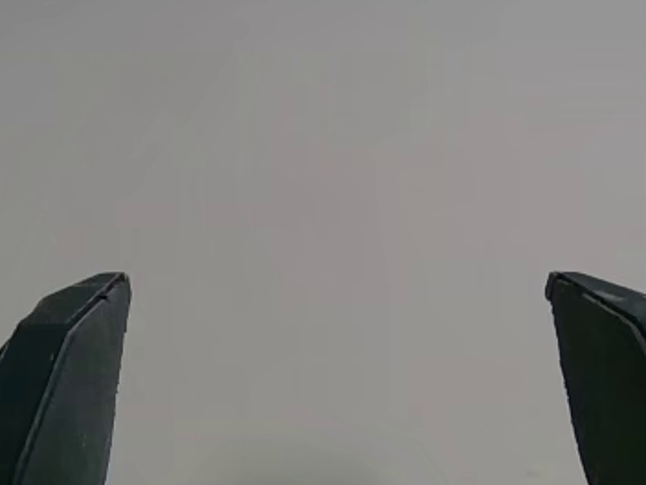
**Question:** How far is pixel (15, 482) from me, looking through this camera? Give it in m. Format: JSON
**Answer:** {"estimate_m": 0.074}

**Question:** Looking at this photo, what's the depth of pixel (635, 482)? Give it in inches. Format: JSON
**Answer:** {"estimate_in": 3.7}

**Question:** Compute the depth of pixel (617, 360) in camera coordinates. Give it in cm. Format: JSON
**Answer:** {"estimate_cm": 10.2}

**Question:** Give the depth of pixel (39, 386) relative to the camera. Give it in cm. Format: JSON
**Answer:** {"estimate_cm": 8.5}

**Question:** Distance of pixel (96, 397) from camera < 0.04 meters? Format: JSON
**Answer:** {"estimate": false}

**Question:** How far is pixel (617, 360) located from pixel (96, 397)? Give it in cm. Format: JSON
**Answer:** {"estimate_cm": 7.2}

